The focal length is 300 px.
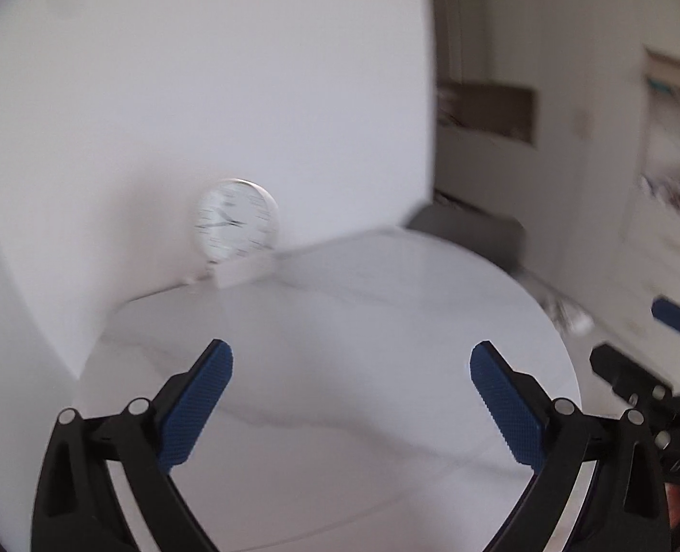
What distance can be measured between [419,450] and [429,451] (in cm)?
1.7

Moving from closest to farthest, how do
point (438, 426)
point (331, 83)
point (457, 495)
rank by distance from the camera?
point (457, 495) → point (438, 426) → point (331, 83)

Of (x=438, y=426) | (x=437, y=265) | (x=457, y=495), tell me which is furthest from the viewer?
(x=437, y=265)

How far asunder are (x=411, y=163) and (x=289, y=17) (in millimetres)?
665

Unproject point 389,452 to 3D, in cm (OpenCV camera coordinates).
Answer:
(8.2, 30.4, 43.7)

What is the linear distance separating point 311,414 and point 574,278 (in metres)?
2.05

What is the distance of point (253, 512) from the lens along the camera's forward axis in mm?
348

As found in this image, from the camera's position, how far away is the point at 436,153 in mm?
2585

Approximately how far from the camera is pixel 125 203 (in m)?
0.63

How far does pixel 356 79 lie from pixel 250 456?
101.2 centimetres

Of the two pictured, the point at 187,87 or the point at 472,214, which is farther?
the point at 472,214

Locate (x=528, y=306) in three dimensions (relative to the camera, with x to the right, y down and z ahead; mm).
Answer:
(525, 90, 705)

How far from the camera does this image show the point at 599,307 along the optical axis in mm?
1453

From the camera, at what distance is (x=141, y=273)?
73.8 cm

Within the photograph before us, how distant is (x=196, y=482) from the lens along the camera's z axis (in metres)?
0.38

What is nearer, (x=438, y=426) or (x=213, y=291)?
(x=438, y=426)

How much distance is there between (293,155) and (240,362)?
1.912ft

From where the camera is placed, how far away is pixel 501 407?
0.09m

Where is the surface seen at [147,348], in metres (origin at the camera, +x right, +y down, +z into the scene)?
(-0.517, 0.197, 0.655)

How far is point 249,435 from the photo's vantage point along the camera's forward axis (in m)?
0.47

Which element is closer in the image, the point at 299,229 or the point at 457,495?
the point at 457,495

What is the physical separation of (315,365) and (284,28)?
89.0cm

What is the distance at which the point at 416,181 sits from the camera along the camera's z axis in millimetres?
1059
